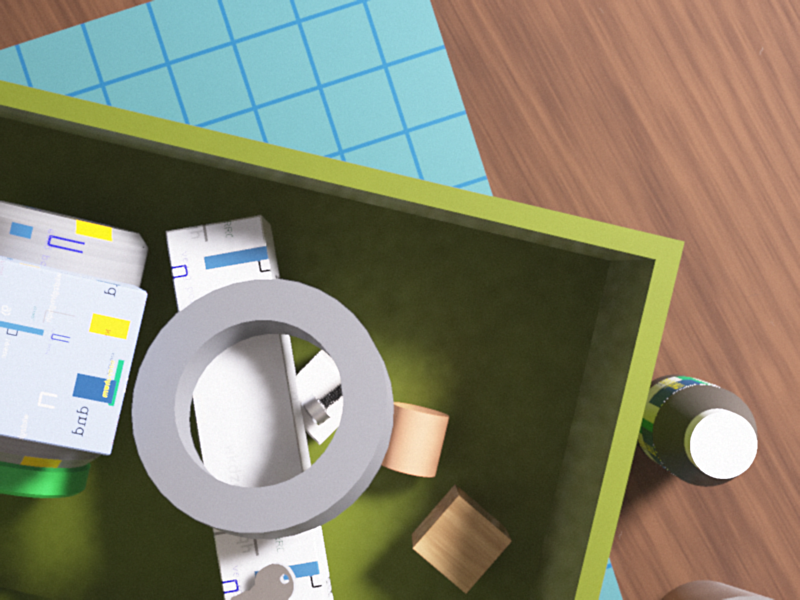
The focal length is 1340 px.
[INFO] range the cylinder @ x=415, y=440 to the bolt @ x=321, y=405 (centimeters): 5.3
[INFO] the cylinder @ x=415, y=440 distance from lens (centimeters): 67.4
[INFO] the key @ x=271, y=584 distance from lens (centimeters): 61.8
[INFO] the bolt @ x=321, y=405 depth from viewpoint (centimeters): 65.7
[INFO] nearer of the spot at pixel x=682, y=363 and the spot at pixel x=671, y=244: spot at pixel x=671, y=244
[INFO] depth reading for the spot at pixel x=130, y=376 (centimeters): 70.1
